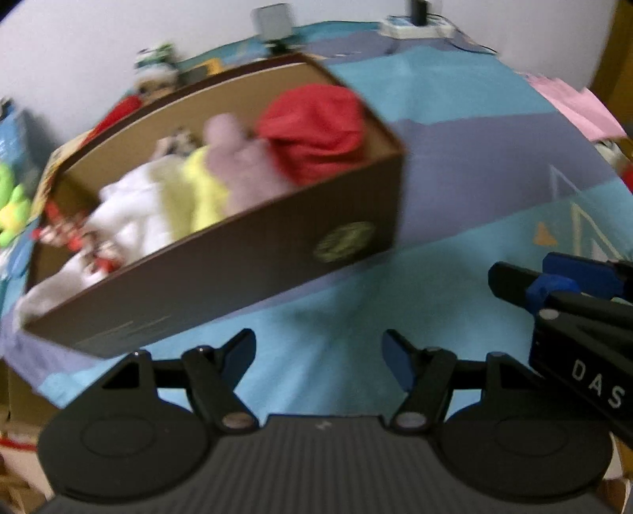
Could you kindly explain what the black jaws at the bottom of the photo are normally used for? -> They are normally used for gripping and picking up objects.
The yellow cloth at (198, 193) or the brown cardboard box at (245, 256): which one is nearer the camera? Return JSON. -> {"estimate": "brown cardboard box"}
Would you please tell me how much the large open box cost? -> I'm sorry, but I can't tell the box's price from the photo.
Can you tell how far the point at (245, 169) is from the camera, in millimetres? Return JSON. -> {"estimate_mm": 223}
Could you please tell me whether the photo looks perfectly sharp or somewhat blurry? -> Somewhat blurry.
